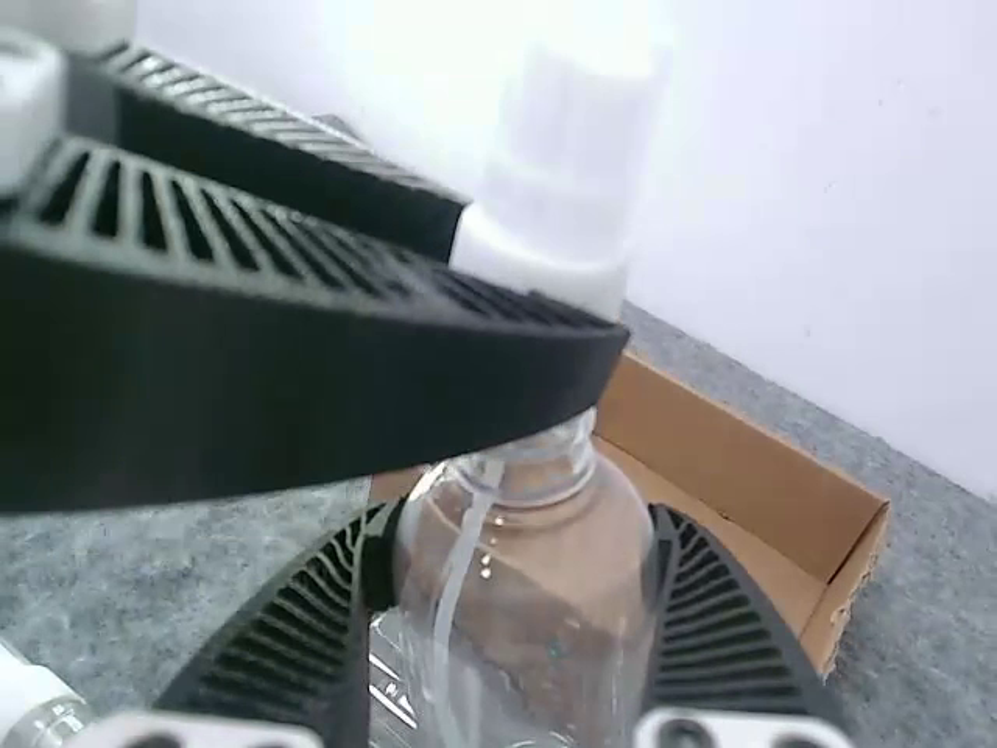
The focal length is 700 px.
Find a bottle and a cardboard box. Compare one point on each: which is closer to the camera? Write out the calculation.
Bottle: at (527, 552), depth ≈ 10.1 cm
Cardboard box: at (801, 525), depth ≈ 29.3 cm
Comparison: 10.1 < 29.3
Answer: bottle
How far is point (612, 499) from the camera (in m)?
0.106
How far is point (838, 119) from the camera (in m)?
0.378
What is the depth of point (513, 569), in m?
0.101
